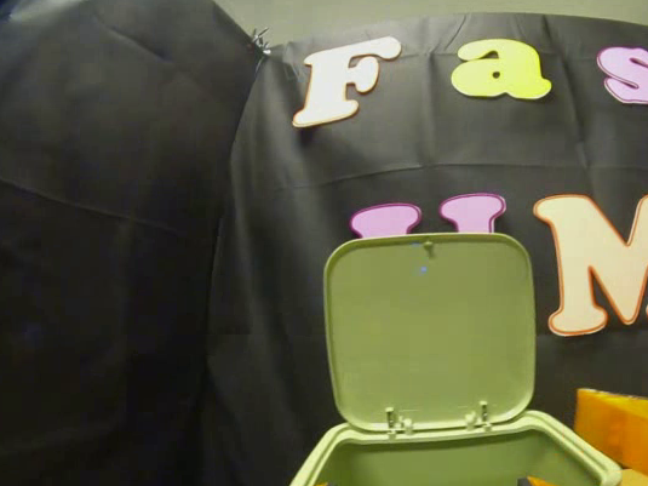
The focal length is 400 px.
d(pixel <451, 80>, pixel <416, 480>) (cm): 87
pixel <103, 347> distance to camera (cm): 53
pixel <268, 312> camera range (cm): 87
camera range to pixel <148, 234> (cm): 66
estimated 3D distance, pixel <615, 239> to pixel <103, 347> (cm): 92
